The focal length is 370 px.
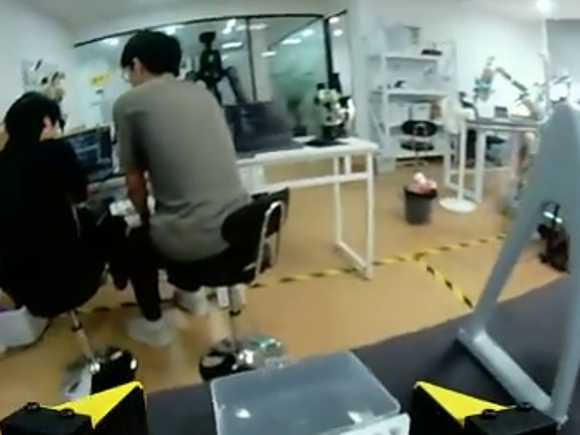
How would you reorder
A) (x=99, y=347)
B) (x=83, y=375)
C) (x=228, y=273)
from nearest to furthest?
(x=228, y=273), (x=83, y=375), (x=99, y=347)

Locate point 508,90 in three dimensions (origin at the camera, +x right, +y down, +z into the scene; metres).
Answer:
(2.923, -1.772, 4.101)

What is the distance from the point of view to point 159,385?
1.295m

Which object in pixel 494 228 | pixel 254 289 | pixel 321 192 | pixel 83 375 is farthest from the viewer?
pixel 321 192

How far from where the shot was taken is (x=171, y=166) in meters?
1.088

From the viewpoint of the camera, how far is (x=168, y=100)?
108.5 centimetres

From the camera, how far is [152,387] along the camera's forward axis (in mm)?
1282

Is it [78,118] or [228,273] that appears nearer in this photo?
[228,273]

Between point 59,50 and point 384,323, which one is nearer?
point 384,323

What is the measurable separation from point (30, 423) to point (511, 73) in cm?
630.5

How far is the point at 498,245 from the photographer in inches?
89.71

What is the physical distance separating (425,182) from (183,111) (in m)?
2.015

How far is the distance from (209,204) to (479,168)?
2.731m

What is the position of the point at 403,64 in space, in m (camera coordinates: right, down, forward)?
(1.487, -2.036, 4.391)

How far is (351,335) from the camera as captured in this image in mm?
1555

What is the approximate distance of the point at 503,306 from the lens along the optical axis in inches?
16.89

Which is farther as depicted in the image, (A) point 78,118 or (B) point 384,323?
(A) point 78,118

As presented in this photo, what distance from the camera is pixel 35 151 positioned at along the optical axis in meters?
1.010

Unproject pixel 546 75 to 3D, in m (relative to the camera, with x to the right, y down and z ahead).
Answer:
(2.233, -1.307, 2.461)

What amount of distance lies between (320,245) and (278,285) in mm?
549

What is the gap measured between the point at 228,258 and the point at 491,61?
2575 mm

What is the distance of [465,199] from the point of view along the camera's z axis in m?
3.198

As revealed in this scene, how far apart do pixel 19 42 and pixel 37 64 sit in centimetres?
37.1
